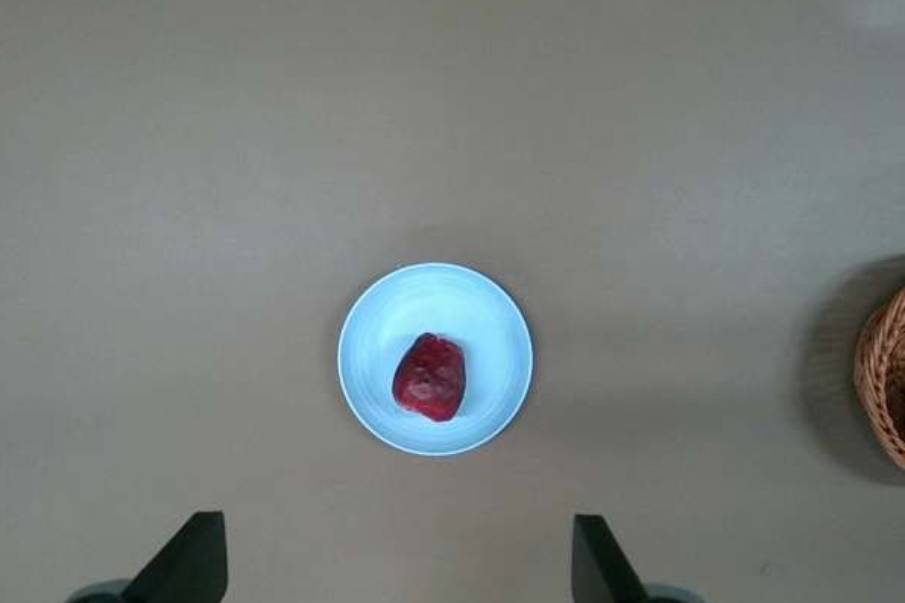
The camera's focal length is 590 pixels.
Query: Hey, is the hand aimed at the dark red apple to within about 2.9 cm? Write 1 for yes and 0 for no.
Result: 1
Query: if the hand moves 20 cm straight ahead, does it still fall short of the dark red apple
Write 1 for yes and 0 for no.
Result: 1
